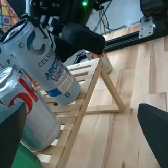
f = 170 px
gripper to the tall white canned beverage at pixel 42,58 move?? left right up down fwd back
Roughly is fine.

left 5 centimeters, up 0 centimeters, forward 14 centimeters

